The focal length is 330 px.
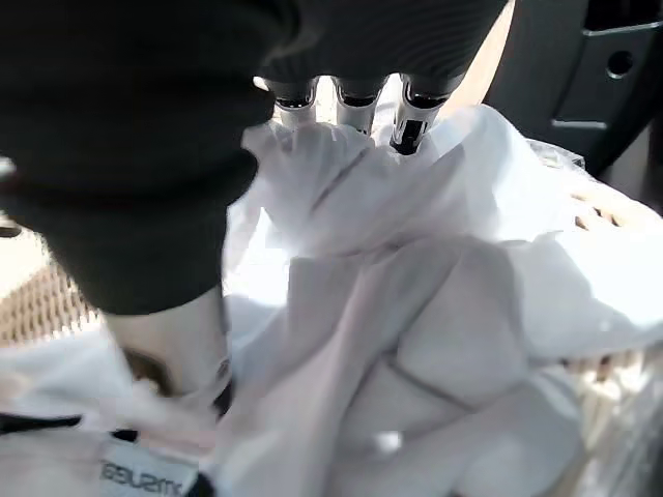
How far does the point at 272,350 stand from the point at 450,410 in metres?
0.066

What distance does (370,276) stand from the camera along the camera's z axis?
124 millimetres

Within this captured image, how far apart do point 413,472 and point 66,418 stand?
5.05 inches

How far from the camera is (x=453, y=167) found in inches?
5.27

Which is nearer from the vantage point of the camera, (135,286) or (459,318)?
(135,286)

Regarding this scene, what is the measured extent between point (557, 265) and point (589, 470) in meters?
0.068

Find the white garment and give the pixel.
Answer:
[415,342]

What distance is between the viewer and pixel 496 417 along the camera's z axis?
4.33 inches

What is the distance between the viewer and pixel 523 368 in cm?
11.6

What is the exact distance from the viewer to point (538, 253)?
12.4cm

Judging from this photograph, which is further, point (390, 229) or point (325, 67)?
point (390, 229)

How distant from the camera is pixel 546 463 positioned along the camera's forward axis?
0.104 meters

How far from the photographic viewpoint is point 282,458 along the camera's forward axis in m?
0.105

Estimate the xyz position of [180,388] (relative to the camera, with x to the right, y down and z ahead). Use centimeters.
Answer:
(-3.8, 3.5, 9.2)

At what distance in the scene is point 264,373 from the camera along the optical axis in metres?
0.120

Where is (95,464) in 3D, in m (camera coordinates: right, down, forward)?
(-0.076, 0.069, 0.113)

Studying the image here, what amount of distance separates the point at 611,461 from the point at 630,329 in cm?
4.4
